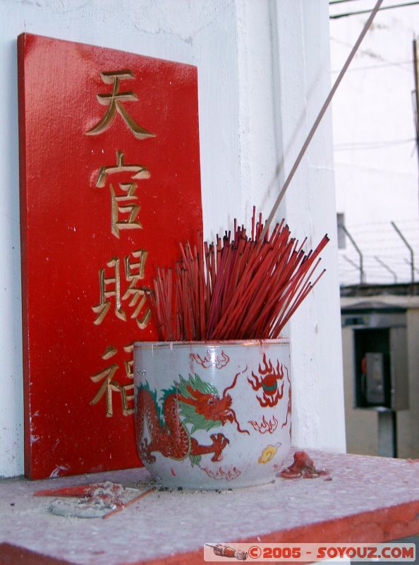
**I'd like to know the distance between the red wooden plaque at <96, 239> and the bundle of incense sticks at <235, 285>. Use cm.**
20.5

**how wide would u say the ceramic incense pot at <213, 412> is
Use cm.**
14.5

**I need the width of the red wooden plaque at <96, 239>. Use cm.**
18.4

